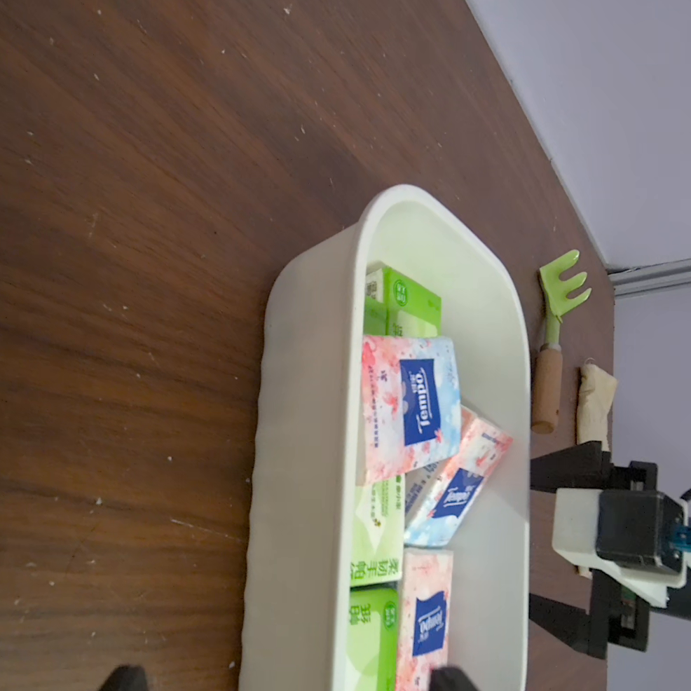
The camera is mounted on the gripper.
Question: Can you see if the blue label at [418, 368] is left of the fingertips?
Answer: No.

Question: The green packet at [371, 633]: how far in front of the fingers, along the direction the hand points? Report lengths in m.
Answer: 0.083 m.

Question: Where is the blue label at [418, 368] vertically relative to where my hand is pointing, in the wrist camera image? Report lengths in m.
Answer: Up 0.007 m.

Question: how far ahead of the gripper tips is the blue label at [418, 368] along its axis
Report lengths in m.
Answer: 0.127 m.

Question: Is the green packet at [371, 633] right of the gripper or left of it?
Answer: Right.

